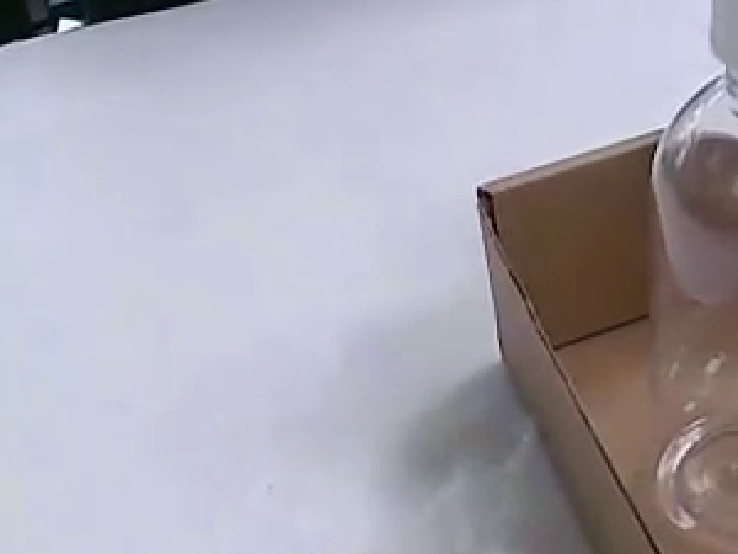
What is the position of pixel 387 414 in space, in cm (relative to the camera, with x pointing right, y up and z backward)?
(0.4, -3.2, -25.4)

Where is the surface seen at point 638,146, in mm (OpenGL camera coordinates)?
(56, 27, -232)

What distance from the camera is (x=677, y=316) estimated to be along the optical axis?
19.1 cm

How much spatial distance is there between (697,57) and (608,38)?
0.029 m

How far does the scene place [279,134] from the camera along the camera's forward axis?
1.124 ft

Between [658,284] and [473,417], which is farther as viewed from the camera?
[473,417]

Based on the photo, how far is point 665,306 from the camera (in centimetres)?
19.3

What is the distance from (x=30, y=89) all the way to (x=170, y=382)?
0.158 meters

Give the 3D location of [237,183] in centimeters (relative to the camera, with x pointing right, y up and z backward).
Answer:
(-3.8, 2.7, -32.9)

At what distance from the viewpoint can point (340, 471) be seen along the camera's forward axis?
0.801 feet

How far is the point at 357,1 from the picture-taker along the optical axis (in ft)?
1.277

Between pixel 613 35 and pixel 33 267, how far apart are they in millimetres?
185

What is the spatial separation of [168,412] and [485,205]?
96 millimetres

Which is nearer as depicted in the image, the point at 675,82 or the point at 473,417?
the point at 473,417

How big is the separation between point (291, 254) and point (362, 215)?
0.075ft

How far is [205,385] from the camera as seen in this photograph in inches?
10.73

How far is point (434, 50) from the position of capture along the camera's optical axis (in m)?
0.359

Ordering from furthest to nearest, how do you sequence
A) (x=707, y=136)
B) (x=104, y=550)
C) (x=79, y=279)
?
(x=79, y=279) → (x=104, y=550) → (x=707, y=136)

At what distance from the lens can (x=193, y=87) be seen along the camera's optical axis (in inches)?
14.59

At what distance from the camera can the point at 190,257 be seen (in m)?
0.309

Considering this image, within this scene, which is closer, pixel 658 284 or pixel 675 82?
pixel 658 284

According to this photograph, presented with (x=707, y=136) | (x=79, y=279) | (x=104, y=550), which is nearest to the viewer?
(x=707, y=136)

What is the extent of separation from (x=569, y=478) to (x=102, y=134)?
0.208m
